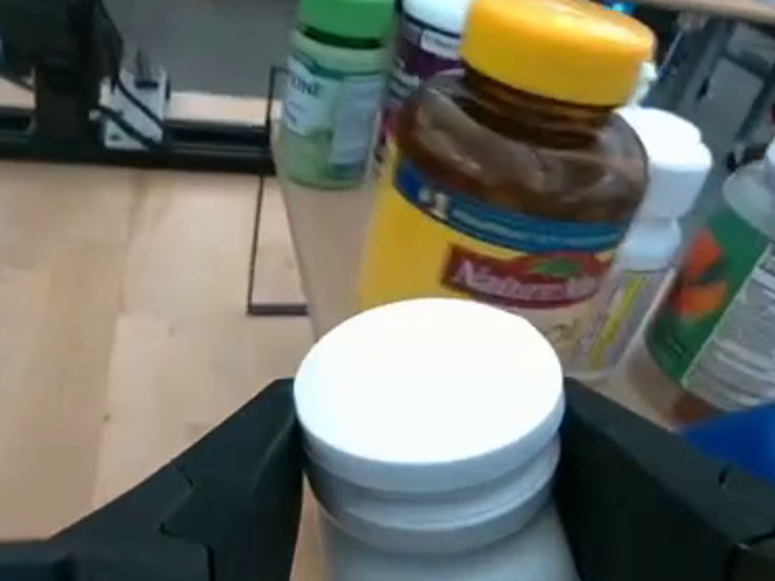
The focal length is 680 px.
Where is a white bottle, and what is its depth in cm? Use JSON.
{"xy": [428, 390], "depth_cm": 8.8}
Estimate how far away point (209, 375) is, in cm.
42.9
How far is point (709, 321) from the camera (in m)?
0.23
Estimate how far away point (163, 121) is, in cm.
65.0
